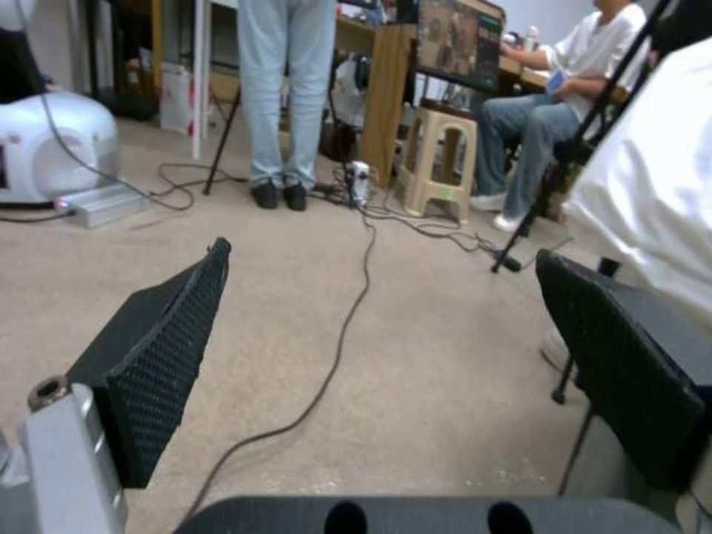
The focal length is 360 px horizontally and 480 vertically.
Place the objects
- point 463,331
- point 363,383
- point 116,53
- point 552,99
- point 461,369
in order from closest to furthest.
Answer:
point 363,383, point 461,369, point 463,331, point 552,99, point 116,53

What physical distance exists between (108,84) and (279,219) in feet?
7.375

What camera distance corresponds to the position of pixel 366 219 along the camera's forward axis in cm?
173.4

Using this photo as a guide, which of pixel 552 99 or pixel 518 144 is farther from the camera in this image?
pixel 518 144

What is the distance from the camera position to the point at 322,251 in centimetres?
134.2

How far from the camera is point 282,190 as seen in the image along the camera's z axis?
1802 mm

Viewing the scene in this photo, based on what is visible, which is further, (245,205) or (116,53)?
(116,53)

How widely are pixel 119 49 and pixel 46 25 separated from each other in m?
0.710

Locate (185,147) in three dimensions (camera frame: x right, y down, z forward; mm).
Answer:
(-1043, -546, 2188)

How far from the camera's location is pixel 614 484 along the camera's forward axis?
19.59 inches

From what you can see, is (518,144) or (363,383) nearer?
(363,383)

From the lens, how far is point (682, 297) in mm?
342

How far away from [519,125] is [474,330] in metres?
1.422

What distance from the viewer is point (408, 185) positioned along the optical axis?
77.64 inches

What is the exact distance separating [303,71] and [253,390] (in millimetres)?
1120

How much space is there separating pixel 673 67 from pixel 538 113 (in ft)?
5.107

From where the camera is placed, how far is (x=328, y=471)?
1.939 ft

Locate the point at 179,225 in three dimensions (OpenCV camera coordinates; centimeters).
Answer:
(-63.3, -11.3, 128.5)

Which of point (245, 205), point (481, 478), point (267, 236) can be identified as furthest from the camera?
point (245, 205)

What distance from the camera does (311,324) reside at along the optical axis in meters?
0.938

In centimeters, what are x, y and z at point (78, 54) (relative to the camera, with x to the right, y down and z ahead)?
(-179.8, -103.2, 232.4)

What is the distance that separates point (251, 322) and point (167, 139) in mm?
1807

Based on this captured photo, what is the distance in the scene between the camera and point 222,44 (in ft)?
12.581
